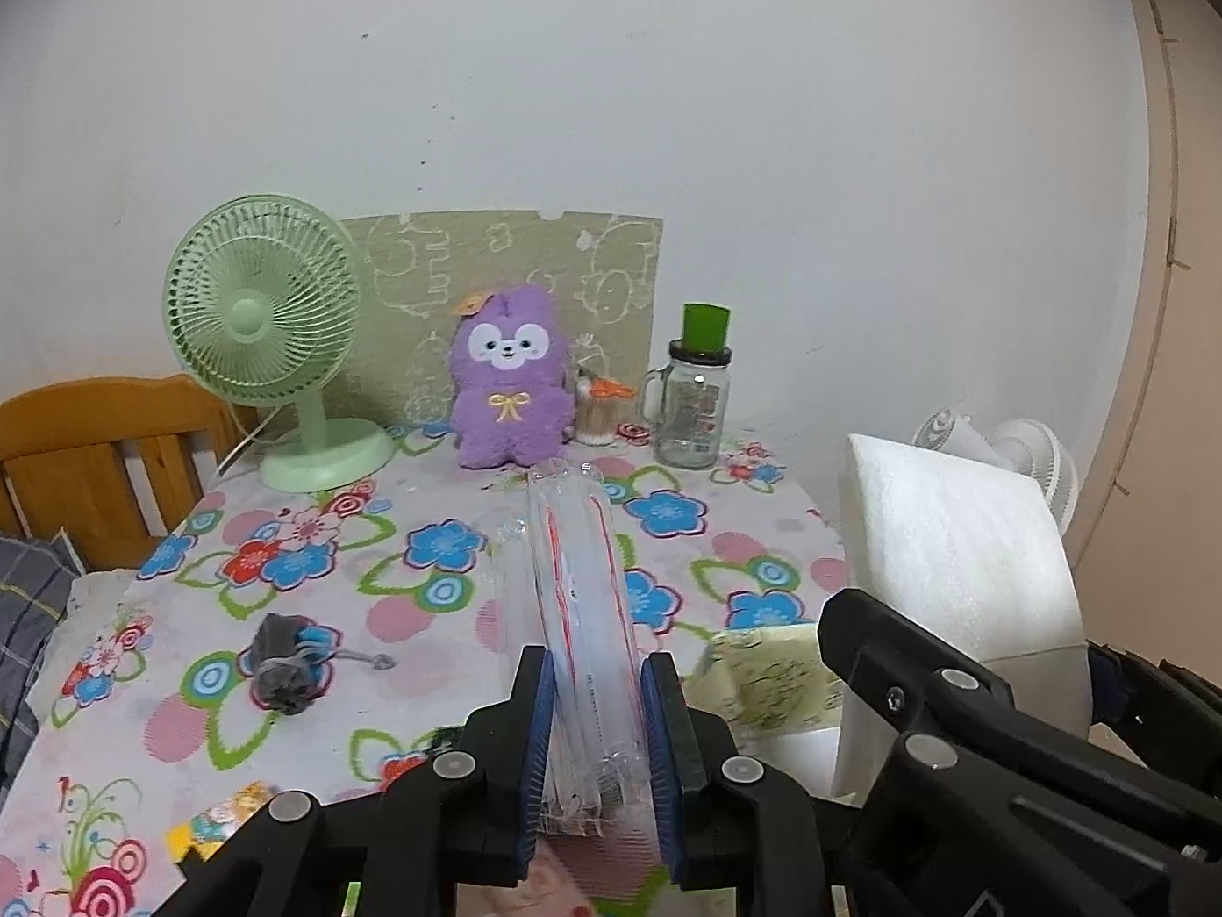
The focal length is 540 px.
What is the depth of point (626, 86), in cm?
49.8
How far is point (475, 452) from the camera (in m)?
0.591
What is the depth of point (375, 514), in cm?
51.1
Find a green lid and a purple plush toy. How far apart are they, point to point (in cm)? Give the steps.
Green lid: pixel (705, 321), depth ≈ 54.7 cm
Purple plush toy: pixel (515, 408), depth ≈ 57.8 cm
Difference across the image ≈ 22.6 cm
Depth difference = 57.8 − 54.7 = 3.1 cm
Straight-line distance = √(difference across the image² + depth difference²) = √(22.6² + 3.1²) = 22.8 cm
